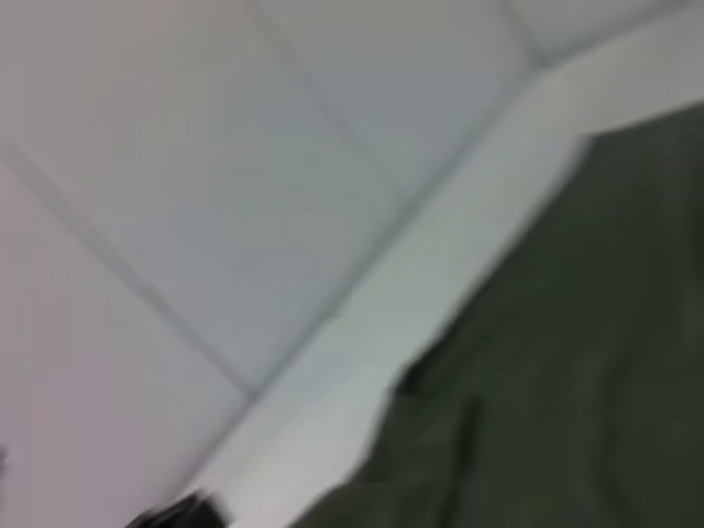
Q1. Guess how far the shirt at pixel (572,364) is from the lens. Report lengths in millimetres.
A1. About 514mm.

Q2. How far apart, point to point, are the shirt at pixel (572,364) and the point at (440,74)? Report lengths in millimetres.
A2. About 706mm.

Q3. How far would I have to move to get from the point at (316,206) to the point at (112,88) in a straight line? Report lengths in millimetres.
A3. About 314mm.

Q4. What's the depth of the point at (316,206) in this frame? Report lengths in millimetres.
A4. About 987mm.

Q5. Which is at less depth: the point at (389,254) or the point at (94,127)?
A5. The point at (94,127).

